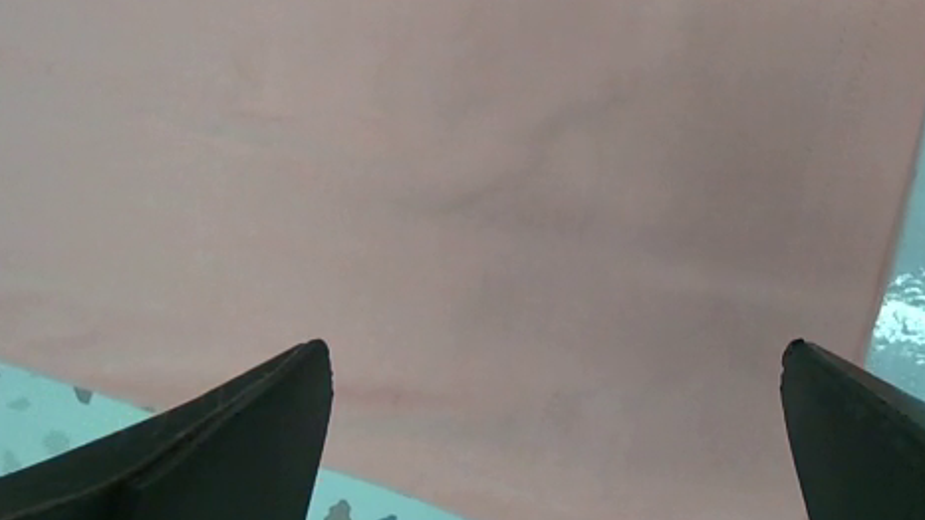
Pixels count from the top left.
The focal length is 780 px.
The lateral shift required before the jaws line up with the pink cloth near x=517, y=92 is 12 mm left.
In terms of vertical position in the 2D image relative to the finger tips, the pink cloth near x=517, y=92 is further up.
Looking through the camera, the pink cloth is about 223 mm away.
